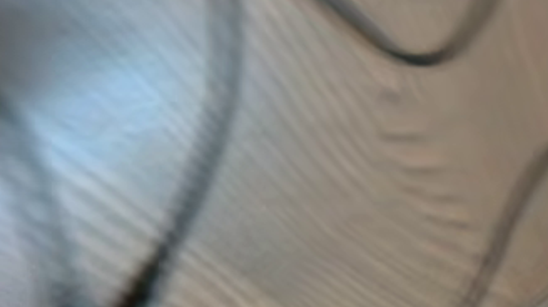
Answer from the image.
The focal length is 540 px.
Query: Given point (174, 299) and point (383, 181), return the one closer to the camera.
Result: point (174, 299)
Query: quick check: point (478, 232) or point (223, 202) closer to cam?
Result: point (223, 202)
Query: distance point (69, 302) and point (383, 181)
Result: around 15.4 cm
